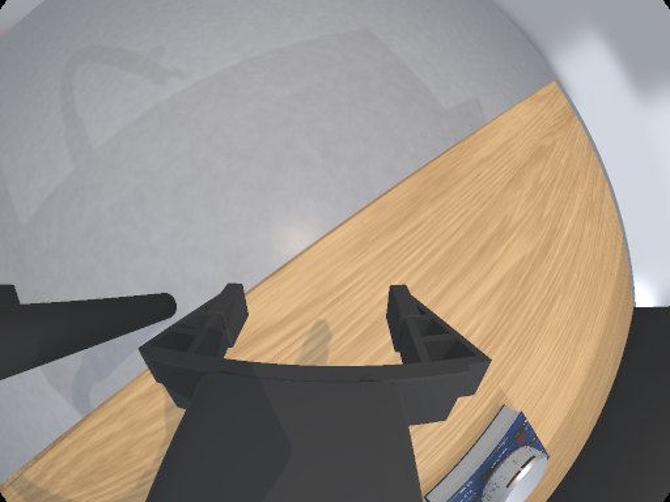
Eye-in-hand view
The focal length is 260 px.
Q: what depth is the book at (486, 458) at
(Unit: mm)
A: Maybe 165 millimetres.
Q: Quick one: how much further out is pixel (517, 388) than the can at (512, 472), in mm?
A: Roughly 68 millimetres.
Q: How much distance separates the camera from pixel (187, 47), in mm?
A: 844 millimetres.
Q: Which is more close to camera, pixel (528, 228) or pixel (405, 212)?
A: It's pixel (405, 212).
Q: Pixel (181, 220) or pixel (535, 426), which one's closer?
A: I'd say pixel (535, 426).
